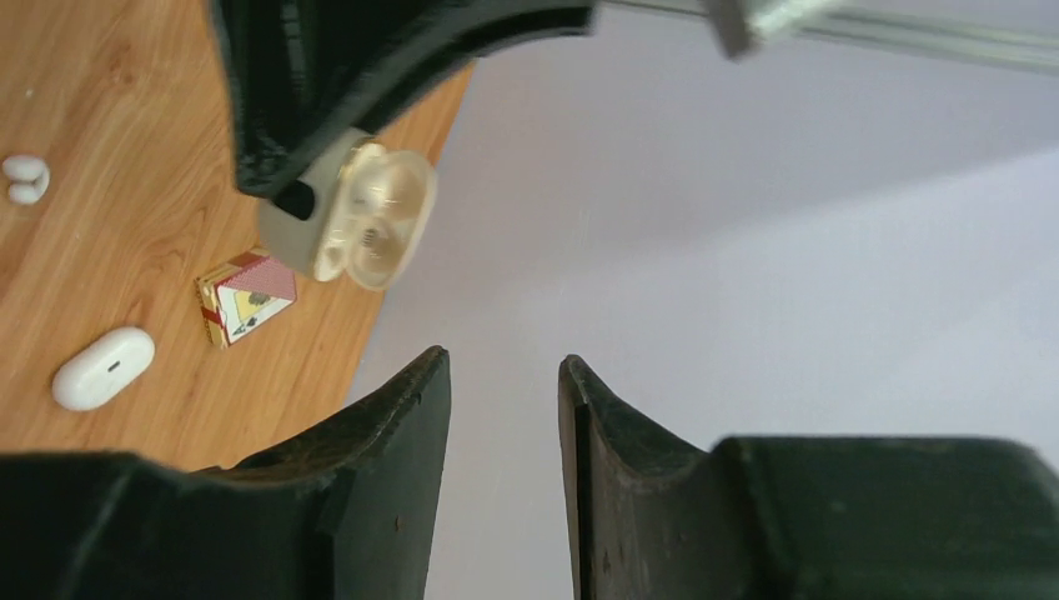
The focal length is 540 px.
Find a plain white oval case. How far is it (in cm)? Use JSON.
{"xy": [98, 374], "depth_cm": 36.5}
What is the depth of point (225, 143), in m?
0.435
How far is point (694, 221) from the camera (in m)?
0.697
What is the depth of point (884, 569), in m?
0.029
